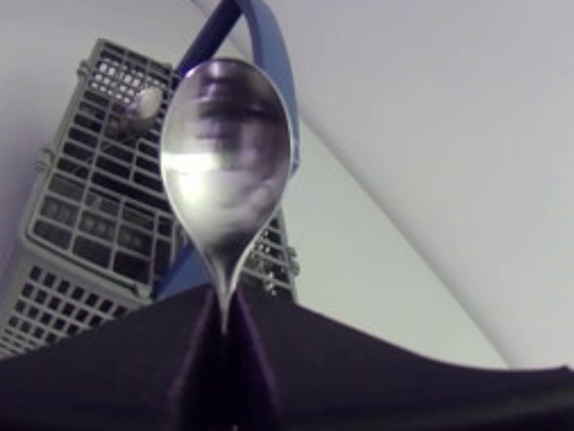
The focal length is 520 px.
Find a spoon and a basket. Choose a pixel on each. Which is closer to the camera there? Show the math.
Spoon: at (230, 125), depth ≈ 10.5 cm
Basket: at (103, 239), depth ≈ 22.9 cm
Comparison: 10.5 < 22.9
Closer to the camera: spoon
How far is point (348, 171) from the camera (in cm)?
76.5
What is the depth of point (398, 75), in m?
0.706
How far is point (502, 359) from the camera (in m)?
0.609
